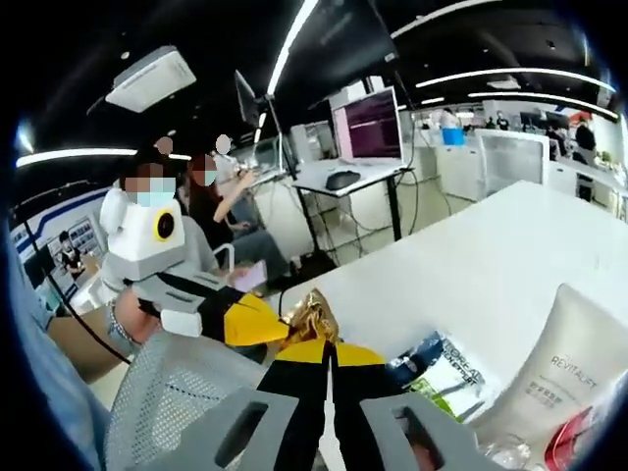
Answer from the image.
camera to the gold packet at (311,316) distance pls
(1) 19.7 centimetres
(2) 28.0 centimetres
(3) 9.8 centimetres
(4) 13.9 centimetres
(4)
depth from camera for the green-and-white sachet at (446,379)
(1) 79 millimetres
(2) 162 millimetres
(2)
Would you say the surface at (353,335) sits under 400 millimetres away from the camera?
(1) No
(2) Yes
(2)
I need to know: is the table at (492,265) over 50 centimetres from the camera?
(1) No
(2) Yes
(1)
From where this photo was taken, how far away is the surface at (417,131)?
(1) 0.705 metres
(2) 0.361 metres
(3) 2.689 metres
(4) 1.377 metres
(3)
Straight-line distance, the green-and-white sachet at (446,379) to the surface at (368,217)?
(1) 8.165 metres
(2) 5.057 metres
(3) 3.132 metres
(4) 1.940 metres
(4)
